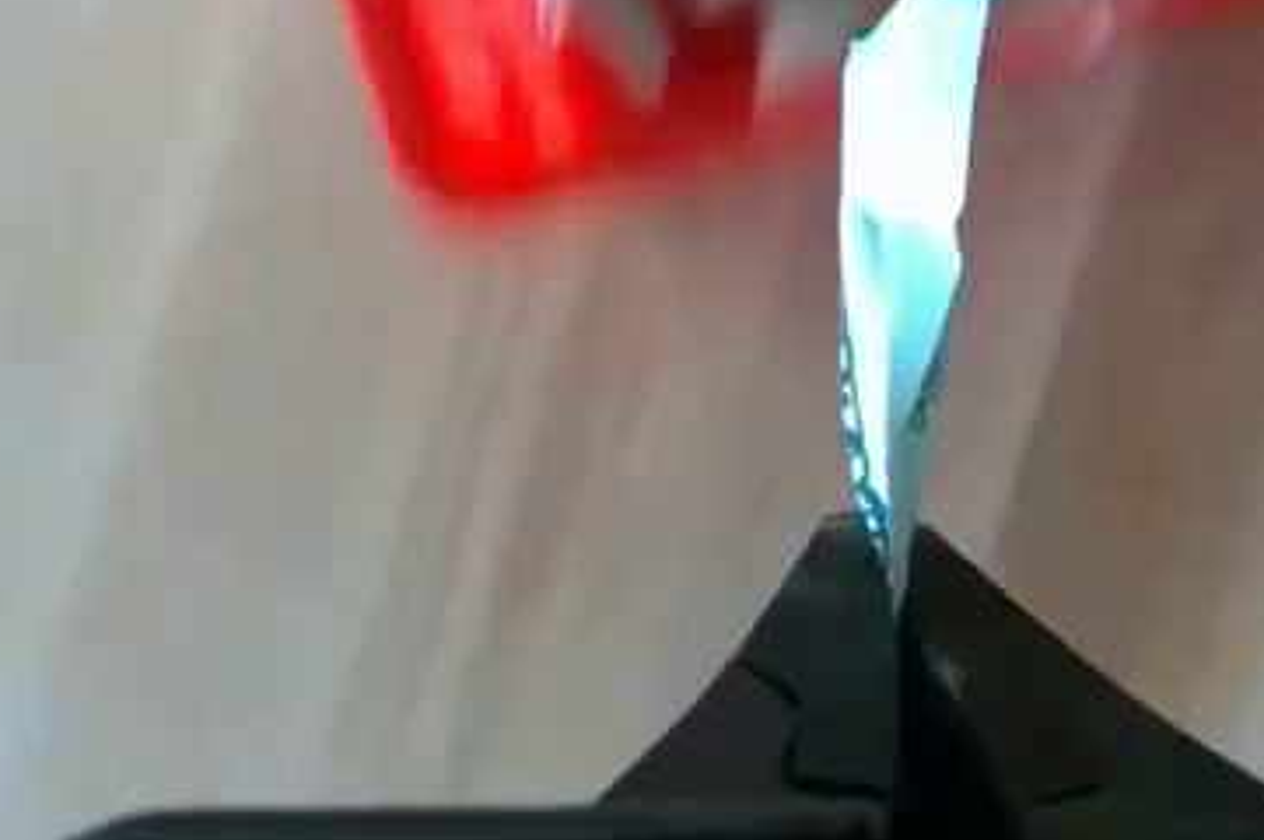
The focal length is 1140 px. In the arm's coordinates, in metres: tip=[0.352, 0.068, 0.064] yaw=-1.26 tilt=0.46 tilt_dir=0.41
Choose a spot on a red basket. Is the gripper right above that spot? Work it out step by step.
Red basket: at (512, 120)
Where the gripper would land: (878, 560)
Error right in the image ≈ -0.046 m
Error up in the image ≈ 0.056 m
Image right, in the arm's axes = (cos(yaw), sin(yaw)) = (cos(-1.26), sin(-1.26)) = (0.306, -0.952)
Image up, in the arm's axes = (-sin(yaw), cos(yaw)) = (0.952, 0.306)
Move = error right × image right + error up × image up = -0.046 × (0.306, -0.952) + 0.056 × (0.952, 0.306) = (0.039, 0.061) m
Goal = tip + move = (0.352, 0.068) + (0.039, 0.061) = (0.391, 0.129) m
Distance to move = √(0.039² + 0.061²) = 0.072 m
Lined up (within 0.02 m)? 0.072 ≥ 0.02, so no
